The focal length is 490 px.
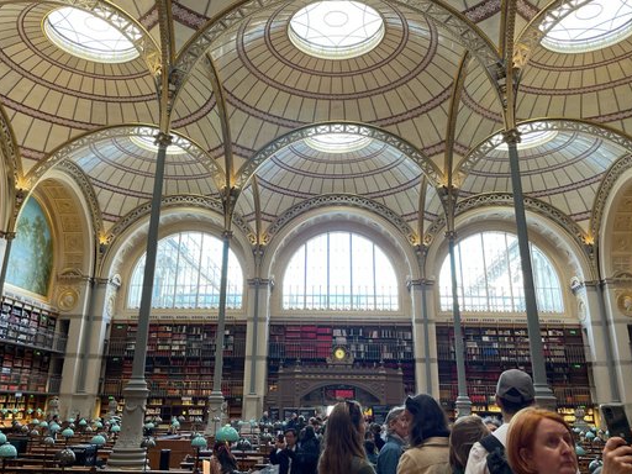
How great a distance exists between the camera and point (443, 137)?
65.5 ft

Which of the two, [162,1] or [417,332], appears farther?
[417,332]

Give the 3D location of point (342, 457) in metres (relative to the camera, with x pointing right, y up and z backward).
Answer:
(0.15, -1.28, -2.86)

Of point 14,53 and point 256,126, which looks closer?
point 14,53

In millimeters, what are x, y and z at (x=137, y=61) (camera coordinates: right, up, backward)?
(-6417, 6326, -17578)

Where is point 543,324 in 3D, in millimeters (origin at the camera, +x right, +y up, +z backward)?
(11428, -4371, -25062)

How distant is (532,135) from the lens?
2224 centimetres

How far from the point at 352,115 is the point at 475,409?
1509 cm

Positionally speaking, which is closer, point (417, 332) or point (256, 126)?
point (256, 126)

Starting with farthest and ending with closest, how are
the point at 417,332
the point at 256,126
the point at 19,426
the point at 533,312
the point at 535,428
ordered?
1. the point at 417,332
2. the point at 256,126
3. the point at 19,426
4. the point at 533,312
5. the point at 535,428

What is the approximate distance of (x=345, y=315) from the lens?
25.5m

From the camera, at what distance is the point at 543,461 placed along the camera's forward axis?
1.74 metres

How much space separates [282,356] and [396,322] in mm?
6065

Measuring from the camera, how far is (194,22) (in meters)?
13.2

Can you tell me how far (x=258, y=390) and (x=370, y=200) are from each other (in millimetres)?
10940

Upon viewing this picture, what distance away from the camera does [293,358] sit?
24.8 m

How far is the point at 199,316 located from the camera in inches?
1003

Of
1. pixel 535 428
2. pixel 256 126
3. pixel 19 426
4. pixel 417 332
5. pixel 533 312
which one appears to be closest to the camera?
pixel 535 428

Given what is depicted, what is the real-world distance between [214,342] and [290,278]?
5196mm

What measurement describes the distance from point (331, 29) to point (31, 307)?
57.3ft

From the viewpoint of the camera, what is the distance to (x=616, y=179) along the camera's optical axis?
72.6 ft

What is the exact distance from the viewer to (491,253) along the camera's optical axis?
26826mm

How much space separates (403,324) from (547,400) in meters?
15.5
